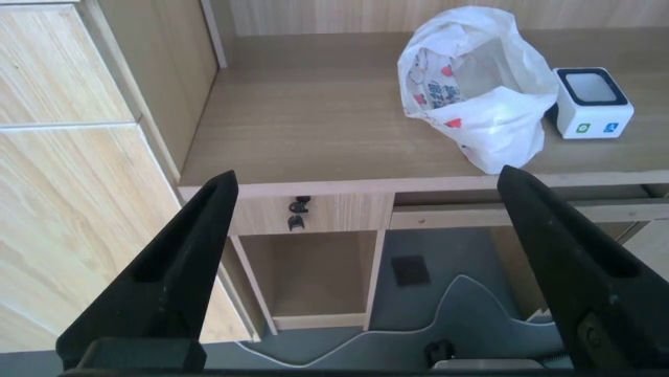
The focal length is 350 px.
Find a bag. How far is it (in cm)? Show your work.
Pixel: (476, 84)
Endpoints: (415, 33), (542, 126)
Apparent size = sqrt((542 - 415)^2 + (126 - 33)^2) = 157 px
True size ≈ 25.4 cm
Distance from the camera = focal length * true size / apparent size = 350 * 25.4 / 157 = 56.6 cm
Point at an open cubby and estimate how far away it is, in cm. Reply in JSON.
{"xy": [308, 283], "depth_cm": 95.0}
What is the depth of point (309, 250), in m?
1.01
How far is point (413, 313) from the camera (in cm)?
101.4
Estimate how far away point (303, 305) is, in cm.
91.4
